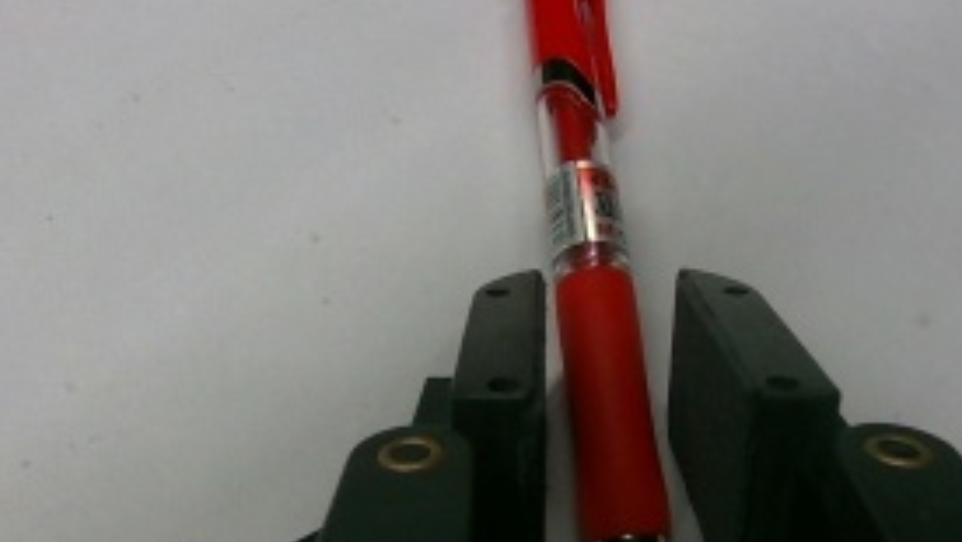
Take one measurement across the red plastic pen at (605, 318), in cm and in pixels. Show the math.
Physical size ≈ 1.1 cm
Endpoints: (562, 324), (639, 315)
Size in pixels = √((639 − 562)² + (324 − 315)²) = 78 px
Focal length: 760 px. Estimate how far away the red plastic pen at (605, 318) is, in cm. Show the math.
Depth = focal length × physical size ÷ size in pixels = 760 × 1.1 ÷ 78 = 10.7 cm
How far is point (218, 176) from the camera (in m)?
0.127
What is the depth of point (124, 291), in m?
0.117
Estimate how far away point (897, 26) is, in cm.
14.3
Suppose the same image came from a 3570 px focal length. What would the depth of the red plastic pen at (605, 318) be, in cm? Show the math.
Depth = focal length × physical size ÷ size in pixels = 3570 × 1.1 ÷ 78 = 50.3 cm
